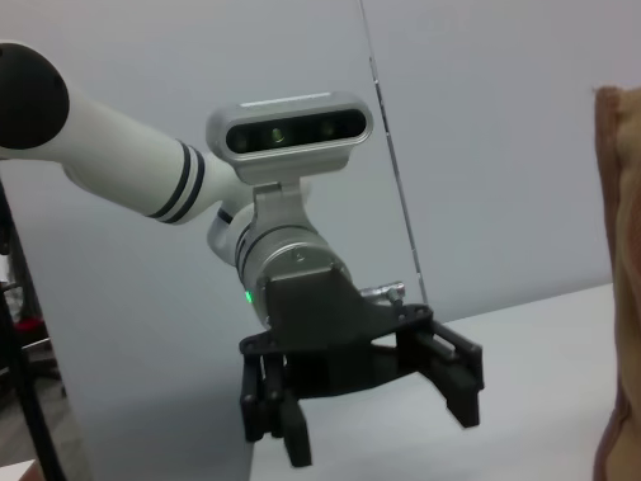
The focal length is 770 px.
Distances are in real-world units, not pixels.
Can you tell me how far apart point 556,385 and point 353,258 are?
0.990 ft

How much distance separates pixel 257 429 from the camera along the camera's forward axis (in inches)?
16.55

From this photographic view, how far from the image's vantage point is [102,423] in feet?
3.083

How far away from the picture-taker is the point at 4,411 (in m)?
2.882

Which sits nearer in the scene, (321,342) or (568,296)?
(321,342)

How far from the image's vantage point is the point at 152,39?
86.1 centimetres

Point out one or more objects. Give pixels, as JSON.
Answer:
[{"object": "black stand", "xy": [22, 395]}]

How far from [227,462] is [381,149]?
42.6 cm

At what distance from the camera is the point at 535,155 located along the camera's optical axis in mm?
883

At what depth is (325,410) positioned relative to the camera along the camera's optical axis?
0.757m

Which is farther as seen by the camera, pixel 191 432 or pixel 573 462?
pixel 191 432

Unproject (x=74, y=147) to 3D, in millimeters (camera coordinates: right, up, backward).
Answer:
(-165, 62, -518)

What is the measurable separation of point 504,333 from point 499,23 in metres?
0.342

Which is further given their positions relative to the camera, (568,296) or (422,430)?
(568,296)

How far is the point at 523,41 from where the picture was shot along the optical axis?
2.819 feet

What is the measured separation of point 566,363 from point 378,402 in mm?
180

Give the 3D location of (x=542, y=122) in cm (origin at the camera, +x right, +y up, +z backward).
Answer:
(25.1, 13.3, -87.5)

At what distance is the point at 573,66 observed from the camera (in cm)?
86.3
